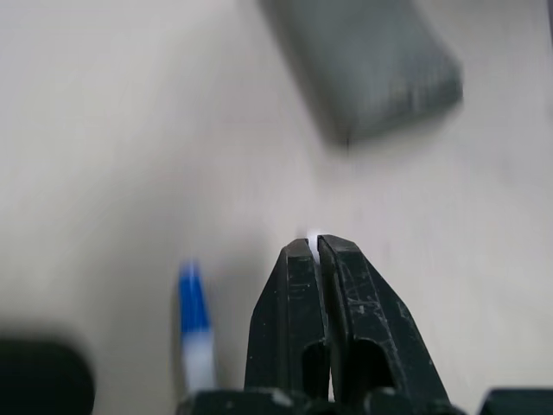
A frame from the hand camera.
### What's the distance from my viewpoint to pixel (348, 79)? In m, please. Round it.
0.16m.

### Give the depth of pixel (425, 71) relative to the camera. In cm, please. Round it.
16cm.

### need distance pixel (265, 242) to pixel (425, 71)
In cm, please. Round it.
11cm.

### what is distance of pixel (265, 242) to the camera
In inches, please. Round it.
6in.

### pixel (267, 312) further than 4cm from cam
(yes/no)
Yes.

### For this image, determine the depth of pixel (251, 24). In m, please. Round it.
0.19m.

